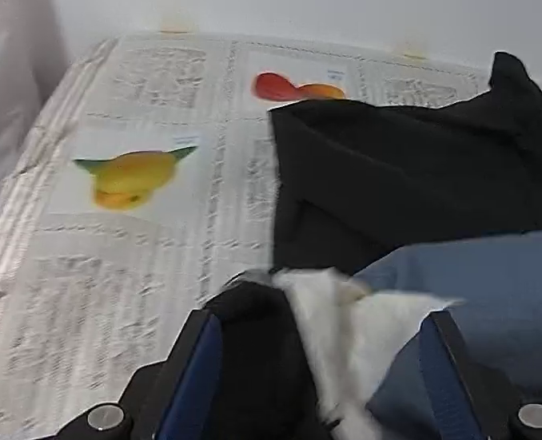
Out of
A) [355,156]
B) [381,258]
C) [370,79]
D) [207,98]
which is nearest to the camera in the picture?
[381,258]

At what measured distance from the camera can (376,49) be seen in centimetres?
46.9

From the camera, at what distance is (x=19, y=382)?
209mm

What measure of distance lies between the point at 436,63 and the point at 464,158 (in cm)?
17.2

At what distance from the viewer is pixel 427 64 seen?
465 mm

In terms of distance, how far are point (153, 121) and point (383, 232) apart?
0.608 ft

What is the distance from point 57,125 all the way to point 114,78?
70mm

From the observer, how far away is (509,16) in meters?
0.433

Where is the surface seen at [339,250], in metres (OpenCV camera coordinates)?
(0.038, 0.017, 0.275)

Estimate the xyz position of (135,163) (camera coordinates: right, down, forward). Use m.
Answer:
(-0.091, -0.037, 0.320)

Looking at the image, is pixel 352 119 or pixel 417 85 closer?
pixel 352 119

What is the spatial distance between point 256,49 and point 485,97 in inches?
8.71

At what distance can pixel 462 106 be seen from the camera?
403mm

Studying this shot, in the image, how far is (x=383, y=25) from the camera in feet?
1.482

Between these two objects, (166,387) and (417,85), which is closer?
(166,387)

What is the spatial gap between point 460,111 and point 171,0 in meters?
0.291

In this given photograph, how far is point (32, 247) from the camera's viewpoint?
10.43 inches

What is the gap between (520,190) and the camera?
0.335m

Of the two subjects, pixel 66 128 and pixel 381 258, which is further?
pixel 66 128

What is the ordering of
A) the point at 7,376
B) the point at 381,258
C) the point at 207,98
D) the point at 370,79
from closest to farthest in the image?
the point at 7,376 < the point at 381,258 < the point at 207,98 < the point at 370,79

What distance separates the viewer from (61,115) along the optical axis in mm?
352

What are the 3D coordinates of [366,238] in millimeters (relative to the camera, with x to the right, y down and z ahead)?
(56, 11, 285)

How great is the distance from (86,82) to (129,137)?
0.295 ft
